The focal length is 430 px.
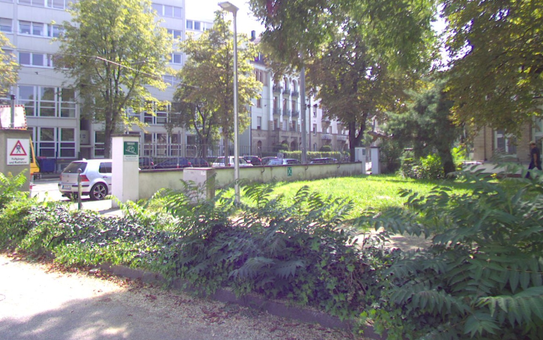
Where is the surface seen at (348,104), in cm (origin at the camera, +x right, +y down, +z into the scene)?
(528, -446, 3009)

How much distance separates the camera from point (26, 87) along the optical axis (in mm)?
36488

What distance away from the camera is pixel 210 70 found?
20721 mm

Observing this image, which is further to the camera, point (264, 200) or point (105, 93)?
point (105, 93)

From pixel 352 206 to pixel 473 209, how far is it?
2.30m

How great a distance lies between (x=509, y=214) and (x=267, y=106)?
60.4 m

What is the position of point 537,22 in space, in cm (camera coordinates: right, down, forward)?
(608, -331, 1029)

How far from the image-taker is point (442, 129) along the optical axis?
18.3m

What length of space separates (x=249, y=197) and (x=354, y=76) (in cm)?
2170

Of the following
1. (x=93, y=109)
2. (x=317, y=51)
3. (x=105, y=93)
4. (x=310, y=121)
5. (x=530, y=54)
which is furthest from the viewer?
(x=310, y=121)

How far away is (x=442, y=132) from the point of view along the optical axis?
59.7 ft

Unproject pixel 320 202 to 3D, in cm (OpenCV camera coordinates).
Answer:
(113, 73, 1024)

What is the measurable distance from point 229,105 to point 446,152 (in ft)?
33.7

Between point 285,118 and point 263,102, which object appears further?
point 285,118

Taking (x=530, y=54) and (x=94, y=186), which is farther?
(x=94, y=186)

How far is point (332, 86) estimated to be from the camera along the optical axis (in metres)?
31.2

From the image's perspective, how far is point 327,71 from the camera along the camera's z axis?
31.7m

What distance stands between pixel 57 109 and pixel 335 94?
28.3 m

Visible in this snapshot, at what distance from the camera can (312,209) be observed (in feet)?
29.5

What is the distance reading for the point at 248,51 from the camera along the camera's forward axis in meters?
20.9

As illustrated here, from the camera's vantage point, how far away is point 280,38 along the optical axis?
632 cm

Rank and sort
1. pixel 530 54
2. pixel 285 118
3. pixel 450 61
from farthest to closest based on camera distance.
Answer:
1. pixel 285 118
2. pixel 450 61
3. pixel 530 54

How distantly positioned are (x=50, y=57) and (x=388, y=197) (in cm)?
3693
